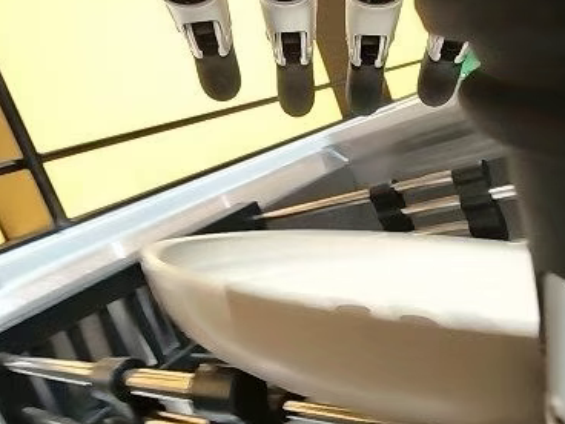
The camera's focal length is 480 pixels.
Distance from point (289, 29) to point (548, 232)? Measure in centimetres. Approximately 11.4 centimeters
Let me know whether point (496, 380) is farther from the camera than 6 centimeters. Yes
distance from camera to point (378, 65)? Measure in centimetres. Approximately 15.8 centimeters
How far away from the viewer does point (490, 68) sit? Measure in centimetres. Approximately 5.8 centimeters
